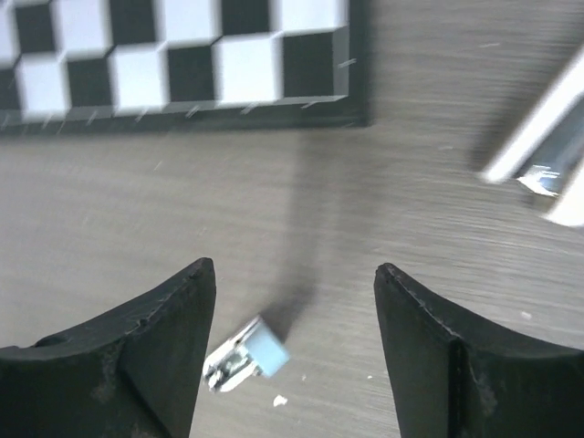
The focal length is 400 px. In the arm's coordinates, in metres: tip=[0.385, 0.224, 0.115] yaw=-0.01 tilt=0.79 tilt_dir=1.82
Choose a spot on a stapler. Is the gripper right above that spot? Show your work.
Stapler: pixel (571, 151)
Where the gripper would land: (336, 234)
Error right in the image ≈ 0.117 m
Error up in the image ≈ 0.048 m
Image right, in the arm's axes = (cos(yaw), sin(yaw)) = (cos(-0.01), sin(-0.01)) = (1.000, -0.010)
Image up, in the arm's axes = (-sin(yaw), cos(yaw)) = (0.010, 1.000)
Move = error right × image right + error up × image up = 0.117 × (1.000, -0.010) + 0.048 × (0.010, 1.000) = (0.117, 0.047) m
New position = tip + move = (0.385, 0.224) + (0.117, 0.047) = (0.502, 0.271) m
Distance to move = √(0.117² + 0.047²) = 0.126 m
Lined up (within 0.02 m)? 0.126 ≥ 0.02, so no
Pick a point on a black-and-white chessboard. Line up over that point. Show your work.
Black-and-white chessboard: pixel (41, 66)
Where the gripper would land: (336, 234)
Error right in the image ≈ -0.188 m
Error up in the image ≈ 0.106 m
Image right, in the arm's axes = (cos(yaw), sin(yaw)) = (cos(-0.01), sin(-0.01)) = (1.000, -0.010)
Image up, in the arm's axes = (-sin(yaw), cos(yaw)) = (0.010, 1.000)
Move = error right × image right + error up × image up = -0.188 × (1.000, -0.010) + 0.106 × (0.010, 1.000) = (-0.187, 0.108) m
New position = tip + move = (0.385, 0.224) + (-0.187, 0.108) = (0.198, 0.332) m
Distance to move = √((-0.187)² + 0.108²) = 0.216 m
Already lined up (within 0.02 m)? 0.216 ≥ 0.02, so no
